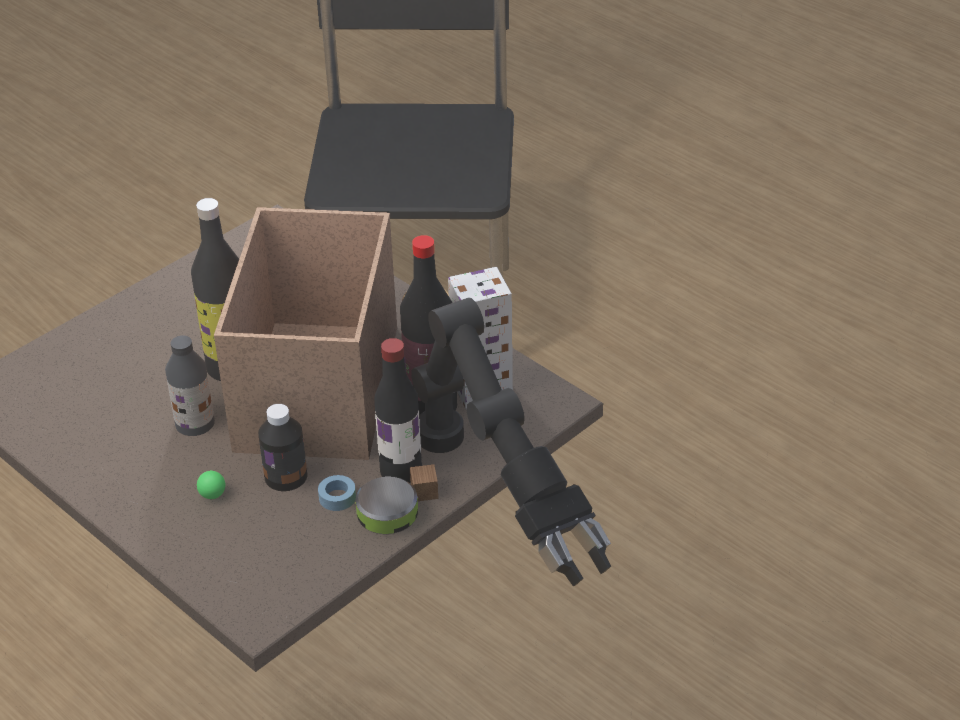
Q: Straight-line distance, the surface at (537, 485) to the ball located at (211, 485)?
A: around 0.50 m
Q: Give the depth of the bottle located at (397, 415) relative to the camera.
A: around 2.39 m
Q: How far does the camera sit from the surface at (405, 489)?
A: around 2.42 m
